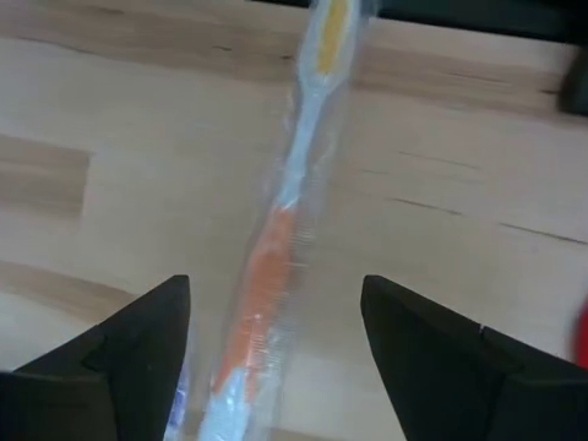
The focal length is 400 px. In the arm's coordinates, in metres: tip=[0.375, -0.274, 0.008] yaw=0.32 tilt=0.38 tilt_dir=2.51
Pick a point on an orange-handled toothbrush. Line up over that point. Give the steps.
Orange-handled toothbrush: at (268, 262)
Spot straight below the gripper: (288, 285)
Offset right in the image ~ -0.005 m
Offset up in the image ~ 0.006 m
Image right, in the arm's axes = (cos(yaw), sin(yaw)) = (cos(0.32), sin(0.32)) = (0.949, 0.315)
Image up, in the arm's axes = (-sin(yaw), cos(yaw)) = (-0.315, 0.949)
Move = offset right * image right + offset up * image up = -0.005 * (0.949, 0.315) + 0.006 * (-0.315, 0.949) = (-0.007, 0.004) m
Target = tip + move = (0.375, -0.274) + (-0.007, 0.004) = (0.368, -0.270) m
Length of the move = sqrt((-0.007)**2 + 0.004**2) = 0.008 m
Lined up to begin with (within 0.02 m)? 0.008 < 0.02, so yes
